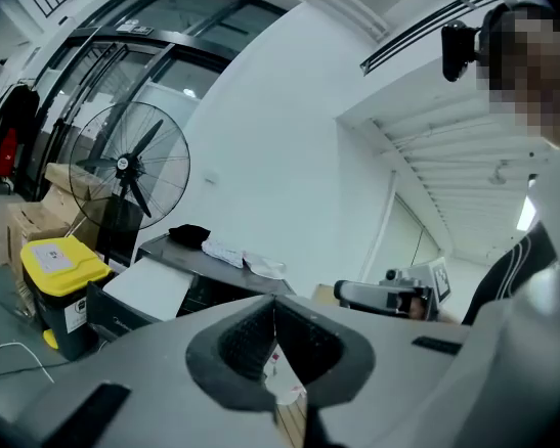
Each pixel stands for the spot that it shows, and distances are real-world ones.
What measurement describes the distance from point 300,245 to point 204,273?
1090 mm

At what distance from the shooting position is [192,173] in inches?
41.93

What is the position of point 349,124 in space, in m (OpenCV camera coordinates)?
(0.792, -1.110, 1.464)

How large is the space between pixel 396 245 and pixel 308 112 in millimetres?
2455

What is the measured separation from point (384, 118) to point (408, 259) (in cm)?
258.3

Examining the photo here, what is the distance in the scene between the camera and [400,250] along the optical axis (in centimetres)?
235.1

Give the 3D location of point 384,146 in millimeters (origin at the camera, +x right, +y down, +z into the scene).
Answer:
(1357, -981, 1652)

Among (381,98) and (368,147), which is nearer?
(381,98)

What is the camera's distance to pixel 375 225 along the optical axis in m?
1.821

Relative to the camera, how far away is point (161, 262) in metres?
0.414

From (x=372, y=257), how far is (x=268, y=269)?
1.666m

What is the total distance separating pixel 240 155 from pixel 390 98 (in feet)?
4.556

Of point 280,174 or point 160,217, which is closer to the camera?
point 160,217

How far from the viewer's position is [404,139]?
147.8 centimetres

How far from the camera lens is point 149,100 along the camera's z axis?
108.7 cm

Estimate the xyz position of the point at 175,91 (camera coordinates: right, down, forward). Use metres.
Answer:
(-1.160, -1.486, 1.171)

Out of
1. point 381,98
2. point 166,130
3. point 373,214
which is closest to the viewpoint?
point 166,130

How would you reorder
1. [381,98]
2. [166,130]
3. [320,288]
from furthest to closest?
1. [320,288]
2. [381,98]
3. [166,130]

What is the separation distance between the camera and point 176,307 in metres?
0.316

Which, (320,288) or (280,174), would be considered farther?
(320,288)

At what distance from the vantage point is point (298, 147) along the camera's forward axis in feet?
4.398

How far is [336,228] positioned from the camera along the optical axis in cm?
157.9

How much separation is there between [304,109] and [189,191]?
1.325 metres
